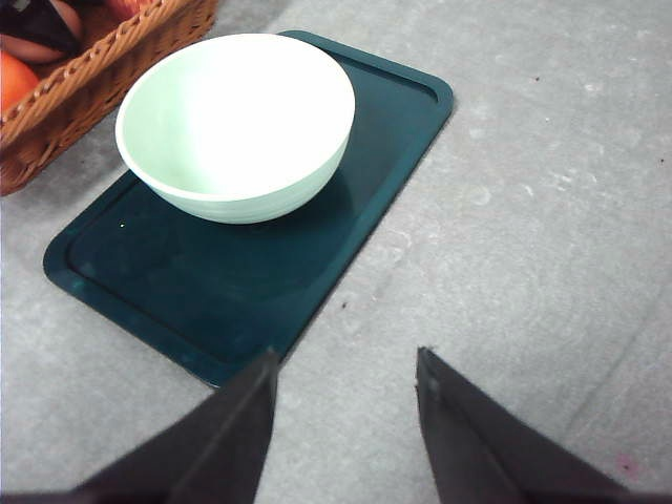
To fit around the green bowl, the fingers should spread 12.6 cm.
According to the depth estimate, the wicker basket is 30.0 cm from the camera.
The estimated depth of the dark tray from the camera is 29.7 cm.
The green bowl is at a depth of 31.8 cm.
